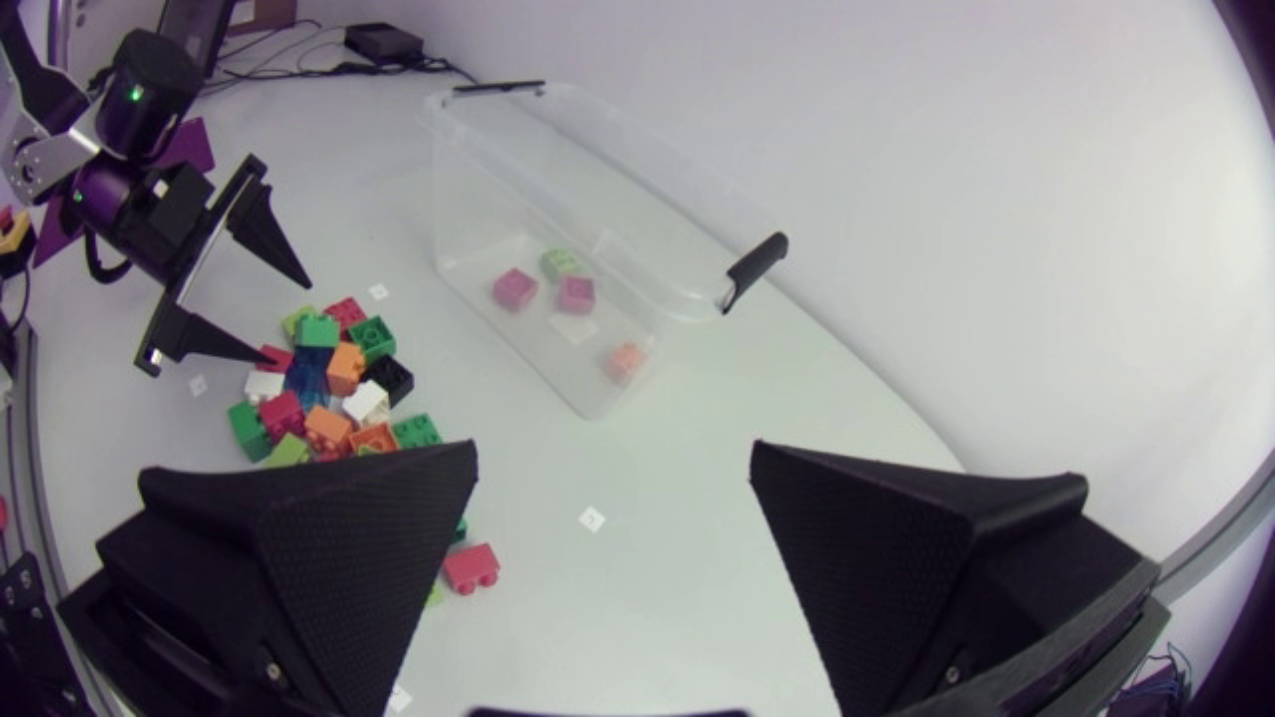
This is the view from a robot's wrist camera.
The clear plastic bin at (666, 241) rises 18 cm from the table.
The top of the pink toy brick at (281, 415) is 3 cm above the table.
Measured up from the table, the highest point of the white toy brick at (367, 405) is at 3 cm.
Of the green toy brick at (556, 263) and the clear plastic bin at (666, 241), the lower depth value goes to the green toy brick.
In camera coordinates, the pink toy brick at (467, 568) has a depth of 24 cm.
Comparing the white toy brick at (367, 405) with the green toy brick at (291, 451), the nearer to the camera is the green toy brick.
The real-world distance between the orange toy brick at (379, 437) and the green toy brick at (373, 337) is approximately 9 cm.
